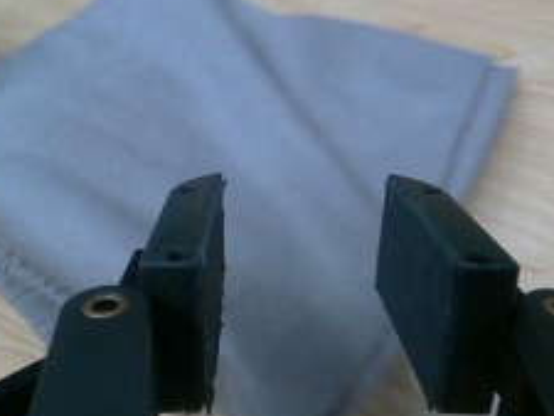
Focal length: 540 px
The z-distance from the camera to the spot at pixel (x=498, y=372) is 77 mm.
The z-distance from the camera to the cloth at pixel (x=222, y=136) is 217 mm.
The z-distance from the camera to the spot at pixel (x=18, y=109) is 238 mm.
